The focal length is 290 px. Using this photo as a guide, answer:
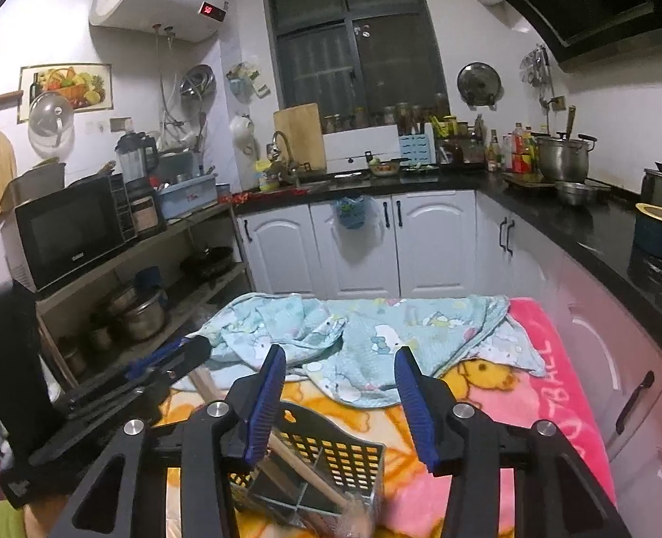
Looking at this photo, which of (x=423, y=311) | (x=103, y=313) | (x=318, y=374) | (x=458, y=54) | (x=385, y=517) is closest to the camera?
(x=385, y=517)

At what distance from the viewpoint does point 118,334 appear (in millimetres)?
946

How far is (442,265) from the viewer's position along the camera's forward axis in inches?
55.35

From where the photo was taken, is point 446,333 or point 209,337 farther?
point 209,337

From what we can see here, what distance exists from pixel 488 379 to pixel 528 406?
0.280 feet

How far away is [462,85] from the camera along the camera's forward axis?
56.12 inches

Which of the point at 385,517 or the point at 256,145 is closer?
the point at 385,517

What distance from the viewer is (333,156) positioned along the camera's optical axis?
184.8cm

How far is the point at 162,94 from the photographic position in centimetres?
130.6

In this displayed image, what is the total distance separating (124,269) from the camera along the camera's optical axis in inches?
46.36

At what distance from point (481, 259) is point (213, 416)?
1.424 metres

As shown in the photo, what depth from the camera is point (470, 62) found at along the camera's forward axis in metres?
1.355

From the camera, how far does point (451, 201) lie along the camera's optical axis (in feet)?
4.153

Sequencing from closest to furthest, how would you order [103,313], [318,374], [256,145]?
1. [318,374]
2. [103,313]
3. [256,145]

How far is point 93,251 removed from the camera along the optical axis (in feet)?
2.357

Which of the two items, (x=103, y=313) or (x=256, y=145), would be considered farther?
(x=256, y=145)

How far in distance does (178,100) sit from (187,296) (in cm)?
124.6

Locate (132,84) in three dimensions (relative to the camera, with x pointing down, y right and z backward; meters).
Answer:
(-1.035, -1.103, -1.090)

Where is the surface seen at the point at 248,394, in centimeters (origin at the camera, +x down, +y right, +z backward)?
(4.0, -2.7, -8.6)

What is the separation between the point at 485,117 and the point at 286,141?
50.05 inches

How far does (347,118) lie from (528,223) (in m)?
1.469

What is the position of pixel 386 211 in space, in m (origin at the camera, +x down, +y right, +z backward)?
(-0.274, 0.265, -1.363)

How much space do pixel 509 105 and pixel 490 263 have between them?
115.1cm
